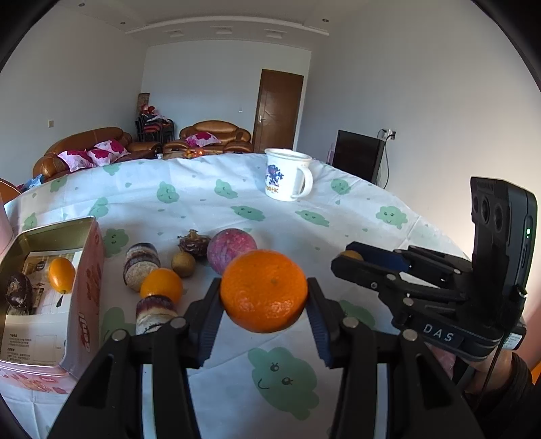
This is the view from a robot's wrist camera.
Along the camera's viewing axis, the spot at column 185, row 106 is 346.0 cm out.
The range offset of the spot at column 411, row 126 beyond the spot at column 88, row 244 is 92.1 cm.
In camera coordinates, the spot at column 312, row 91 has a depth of 315.7 cm.
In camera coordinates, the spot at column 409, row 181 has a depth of 117.1 cm.
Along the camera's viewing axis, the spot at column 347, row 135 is 166.3 cm out.
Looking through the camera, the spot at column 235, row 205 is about 37.1 cm away.
